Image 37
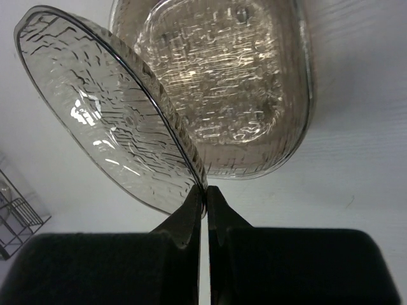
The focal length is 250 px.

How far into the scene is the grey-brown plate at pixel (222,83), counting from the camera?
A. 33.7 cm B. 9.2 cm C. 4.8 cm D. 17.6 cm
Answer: D. 17.6 cm
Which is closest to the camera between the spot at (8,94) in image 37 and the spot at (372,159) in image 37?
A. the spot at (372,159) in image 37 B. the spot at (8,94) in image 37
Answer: A. the spot at (372,159) in image 37
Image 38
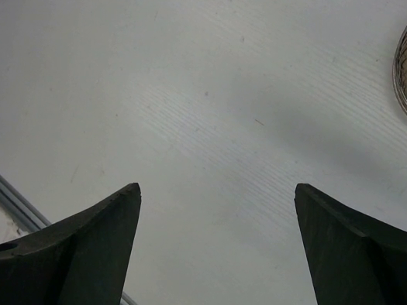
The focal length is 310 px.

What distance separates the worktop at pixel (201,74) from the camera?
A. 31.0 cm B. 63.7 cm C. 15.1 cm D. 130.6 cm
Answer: A. 31.0 cm
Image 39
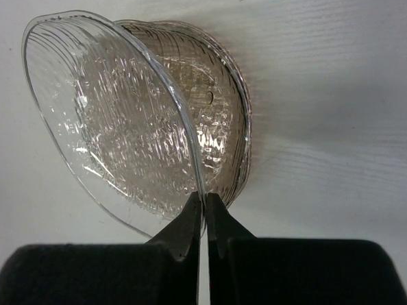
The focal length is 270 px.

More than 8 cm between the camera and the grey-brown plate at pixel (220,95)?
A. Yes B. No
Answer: A. Yes
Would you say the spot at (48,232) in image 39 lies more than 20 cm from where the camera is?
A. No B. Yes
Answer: B. Yes
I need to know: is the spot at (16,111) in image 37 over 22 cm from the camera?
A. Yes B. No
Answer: A. Yes
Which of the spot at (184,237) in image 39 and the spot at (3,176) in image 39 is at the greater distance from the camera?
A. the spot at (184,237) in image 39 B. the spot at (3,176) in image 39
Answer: B. the spot at (3,176) in image 39
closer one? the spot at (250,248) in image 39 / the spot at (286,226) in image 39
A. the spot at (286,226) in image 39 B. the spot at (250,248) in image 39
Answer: B. the spot at (250,248) in image 39
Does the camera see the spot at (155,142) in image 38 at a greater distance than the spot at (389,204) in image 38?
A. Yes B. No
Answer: A. Yes
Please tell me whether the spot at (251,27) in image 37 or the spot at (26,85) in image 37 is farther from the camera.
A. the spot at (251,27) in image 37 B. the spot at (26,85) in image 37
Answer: B. the spot at (26,85) in image 37
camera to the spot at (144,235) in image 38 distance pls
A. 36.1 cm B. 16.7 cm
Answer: A. 36.1 cm
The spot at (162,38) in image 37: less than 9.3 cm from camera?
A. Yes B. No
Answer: B. No
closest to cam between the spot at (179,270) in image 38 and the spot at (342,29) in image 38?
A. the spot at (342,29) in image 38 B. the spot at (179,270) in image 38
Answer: A. the spot at (342,29) in image 38
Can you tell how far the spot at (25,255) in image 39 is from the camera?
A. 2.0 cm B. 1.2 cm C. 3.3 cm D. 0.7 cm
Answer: C. 3.3 cm
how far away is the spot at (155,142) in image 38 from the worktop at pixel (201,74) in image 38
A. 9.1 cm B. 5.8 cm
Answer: A. 9.1 cm
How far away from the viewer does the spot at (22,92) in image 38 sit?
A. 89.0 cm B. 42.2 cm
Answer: B. 42.2 cm
